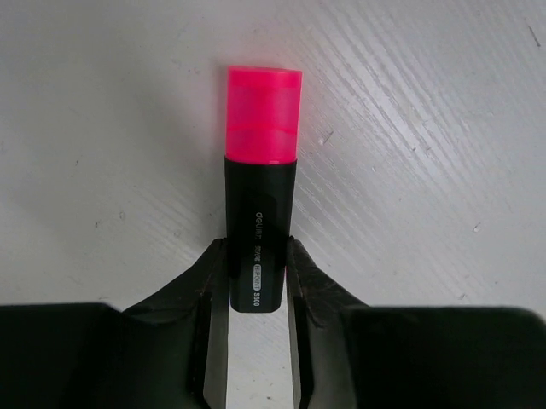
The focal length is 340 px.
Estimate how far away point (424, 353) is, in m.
0.03
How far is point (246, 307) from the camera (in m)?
0.15
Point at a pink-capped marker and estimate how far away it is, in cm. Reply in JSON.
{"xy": [264, 95], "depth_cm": 11.2}
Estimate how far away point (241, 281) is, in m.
0.14
